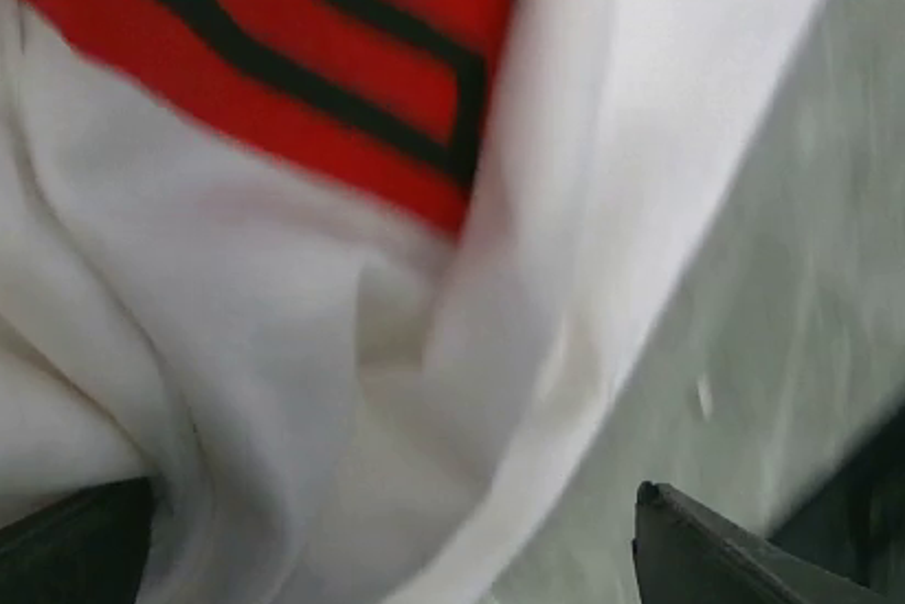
[INFO] the white cloth at (9,280) offset from fingertips along pointing direction (cm): 1.8
[INFO] sideways offset of the white cloth at (9,280) from fingertips (cm; use signs: + is right): -5.9
